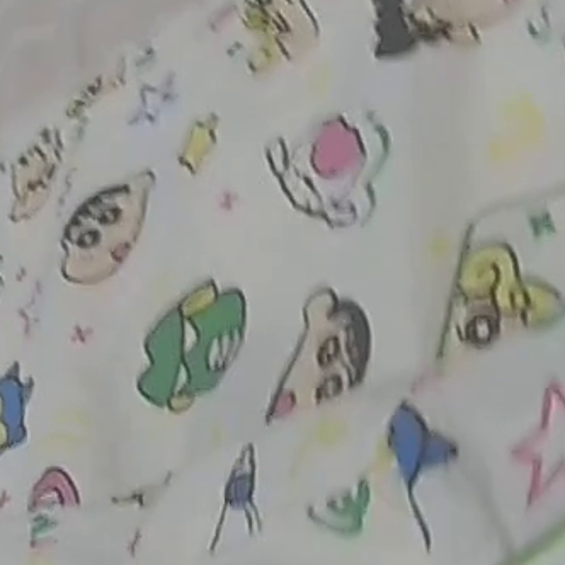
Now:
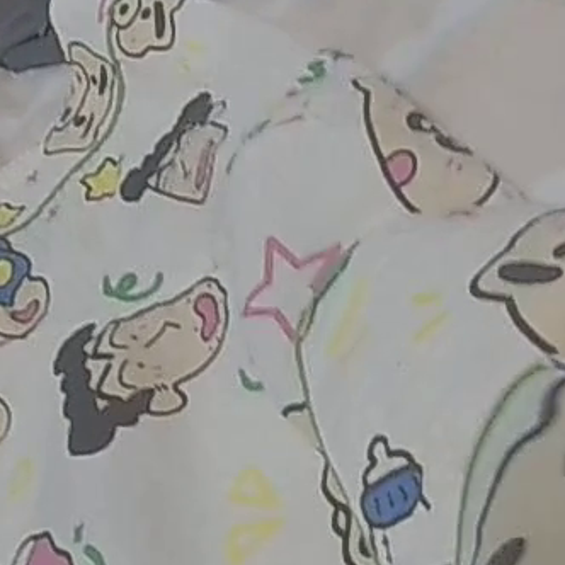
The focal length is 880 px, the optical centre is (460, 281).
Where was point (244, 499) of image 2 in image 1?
[512, 115]
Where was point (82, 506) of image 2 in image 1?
[377, 96]
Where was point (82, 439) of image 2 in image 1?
[388, 48]
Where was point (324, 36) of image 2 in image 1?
out of view
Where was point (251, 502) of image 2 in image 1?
[517, 118]
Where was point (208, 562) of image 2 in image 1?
[473, 152]
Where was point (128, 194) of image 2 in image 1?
out of view
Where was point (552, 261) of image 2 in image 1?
out of view
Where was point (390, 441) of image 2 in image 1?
out of view
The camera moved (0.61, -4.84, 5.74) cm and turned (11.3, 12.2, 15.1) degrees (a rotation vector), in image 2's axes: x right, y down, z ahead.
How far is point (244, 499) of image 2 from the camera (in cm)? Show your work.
Same point in image 1: (512, 115)
Lens distortion: too large to triangulate
Depth ≈ 21.8 cm
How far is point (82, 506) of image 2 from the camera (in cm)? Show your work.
Same point in image 1: (377, 96)
Lens distortion: too large to triangulate
Depth ≈ 22.0 cm
